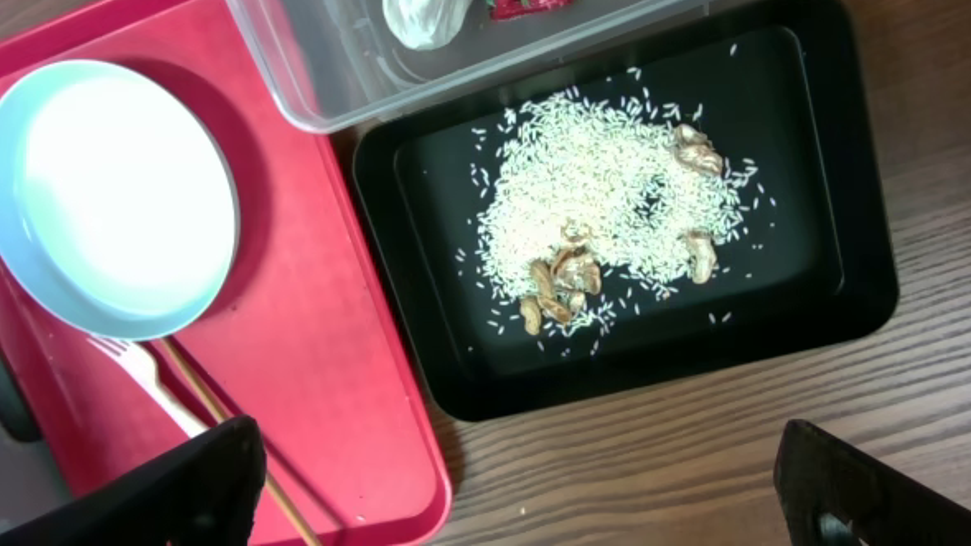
to reach the black tray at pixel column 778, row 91 the gripper should move how much each direction in its frame
A: 6 inches right; 1 inch down; 9 inches forward
B: 6 inches left; 1 inch down; 9 inches forward
C: 6 inches left; 1 inch up; 9 inches forward
D: 6 inches right; 1 inch up; 9 inches forward
D
